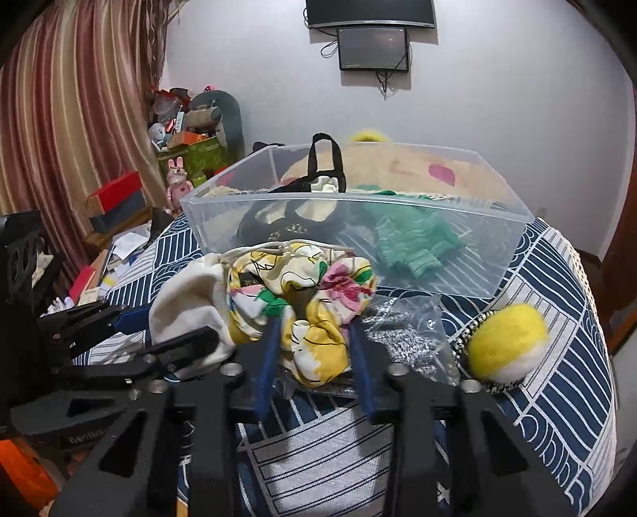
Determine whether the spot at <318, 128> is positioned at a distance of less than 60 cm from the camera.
nope

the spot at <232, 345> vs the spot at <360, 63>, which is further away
the spot at <360, 63>

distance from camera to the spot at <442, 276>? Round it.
15 cm

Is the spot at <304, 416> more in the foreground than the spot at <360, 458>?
nope

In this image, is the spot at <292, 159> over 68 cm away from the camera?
nope

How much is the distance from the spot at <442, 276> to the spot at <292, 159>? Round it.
23 cm

